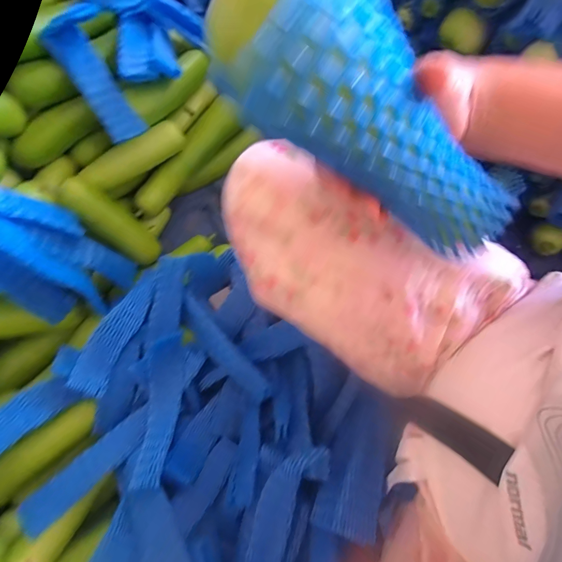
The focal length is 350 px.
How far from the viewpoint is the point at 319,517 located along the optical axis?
41.4 centimetres

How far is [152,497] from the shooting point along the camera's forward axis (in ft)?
1.483

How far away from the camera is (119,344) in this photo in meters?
0.535

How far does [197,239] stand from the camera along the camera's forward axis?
2.174 ft

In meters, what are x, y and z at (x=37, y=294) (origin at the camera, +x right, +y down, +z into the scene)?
(-0.331, 0.019, 0.477)

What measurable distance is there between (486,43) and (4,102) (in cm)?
71.4

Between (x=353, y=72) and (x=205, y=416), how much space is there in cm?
51.9

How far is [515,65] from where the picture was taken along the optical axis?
255mm

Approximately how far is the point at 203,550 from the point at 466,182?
498 millimetres

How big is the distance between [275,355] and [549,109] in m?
0.426

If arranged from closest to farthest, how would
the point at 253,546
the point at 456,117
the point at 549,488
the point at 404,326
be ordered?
1. the point at 549,488
2. the point at 456,117
3. the point at 404,326
4. the point at 253,546

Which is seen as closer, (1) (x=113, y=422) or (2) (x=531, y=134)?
(2) (x=531, y=134)

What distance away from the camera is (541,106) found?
0.846 ft

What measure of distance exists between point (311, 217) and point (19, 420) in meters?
0.481

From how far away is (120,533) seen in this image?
1.433 feet

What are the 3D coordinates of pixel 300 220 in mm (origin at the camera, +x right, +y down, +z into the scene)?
(17, -53, 307)

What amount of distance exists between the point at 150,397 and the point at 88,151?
42.6 centimetres

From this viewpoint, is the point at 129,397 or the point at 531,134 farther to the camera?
the point at 129,397

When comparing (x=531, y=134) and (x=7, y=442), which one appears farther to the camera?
(x=7, y=442)

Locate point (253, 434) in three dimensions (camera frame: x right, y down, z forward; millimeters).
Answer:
(-40, 219, 504)

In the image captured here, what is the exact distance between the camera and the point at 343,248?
308 mm

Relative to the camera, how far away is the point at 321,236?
30.8 centimetres

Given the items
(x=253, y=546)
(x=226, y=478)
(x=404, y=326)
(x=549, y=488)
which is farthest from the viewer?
(x=226, y=478)
